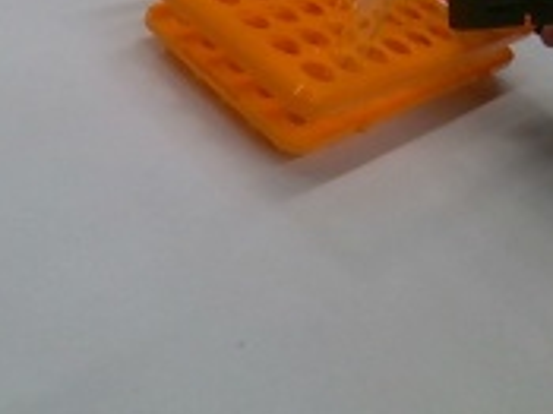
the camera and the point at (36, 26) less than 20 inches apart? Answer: Yes.
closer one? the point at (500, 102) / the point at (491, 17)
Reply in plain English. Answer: Looks like the point at (491, 17).
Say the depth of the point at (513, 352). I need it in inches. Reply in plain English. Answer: Depth: 12.0 inches.
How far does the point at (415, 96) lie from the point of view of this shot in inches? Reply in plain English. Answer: 15.7 inches from the camera.
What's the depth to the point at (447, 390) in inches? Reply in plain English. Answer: Close to 10.9 inches.
